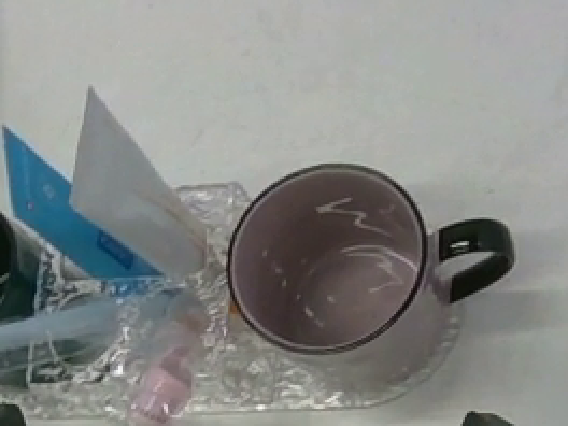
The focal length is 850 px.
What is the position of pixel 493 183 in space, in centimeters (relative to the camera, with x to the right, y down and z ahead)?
(11.0, -1.4, 45.5)

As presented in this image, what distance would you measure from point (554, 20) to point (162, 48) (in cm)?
23.8

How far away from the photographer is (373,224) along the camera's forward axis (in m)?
0.413

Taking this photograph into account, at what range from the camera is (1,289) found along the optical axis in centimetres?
50.2

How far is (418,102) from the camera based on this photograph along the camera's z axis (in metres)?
0.489

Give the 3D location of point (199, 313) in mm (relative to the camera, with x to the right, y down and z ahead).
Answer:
(-38, 46, 380)

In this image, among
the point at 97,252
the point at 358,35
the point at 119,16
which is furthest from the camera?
the point at 119,16

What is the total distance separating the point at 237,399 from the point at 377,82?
198 mm

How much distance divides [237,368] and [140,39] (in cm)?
23.9

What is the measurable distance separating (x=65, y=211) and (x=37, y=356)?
0.078 metres

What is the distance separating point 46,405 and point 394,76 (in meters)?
0.275

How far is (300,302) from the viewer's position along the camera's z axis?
437 mm

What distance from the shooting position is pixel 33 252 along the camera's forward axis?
430 mm

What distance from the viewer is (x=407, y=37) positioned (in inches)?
20.05

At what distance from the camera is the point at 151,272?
16.49 inches

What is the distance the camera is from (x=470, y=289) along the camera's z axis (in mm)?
398

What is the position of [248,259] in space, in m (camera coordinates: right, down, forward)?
(-0.016, 0.022, 0.386)

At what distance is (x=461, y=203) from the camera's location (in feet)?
1.494

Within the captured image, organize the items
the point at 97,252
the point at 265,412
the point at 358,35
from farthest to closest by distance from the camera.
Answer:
the point at 358,35
the point at 265,412
the point at 97,252

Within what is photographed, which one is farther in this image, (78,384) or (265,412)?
(265,412)

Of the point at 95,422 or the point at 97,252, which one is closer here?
the point at 97,252

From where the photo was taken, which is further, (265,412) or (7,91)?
(7,91)

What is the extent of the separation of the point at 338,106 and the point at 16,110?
22.3cm
